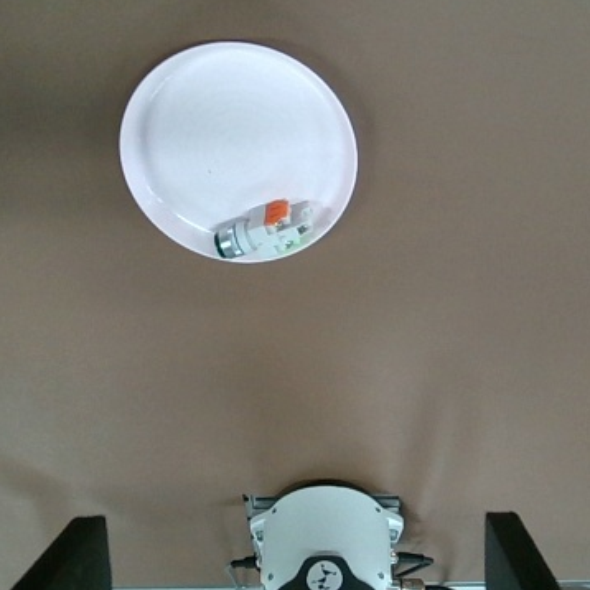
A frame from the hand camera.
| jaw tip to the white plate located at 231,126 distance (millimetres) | 386 |
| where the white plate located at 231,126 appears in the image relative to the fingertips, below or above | above |
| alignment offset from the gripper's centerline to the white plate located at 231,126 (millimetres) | 70 to the left; 149 up |
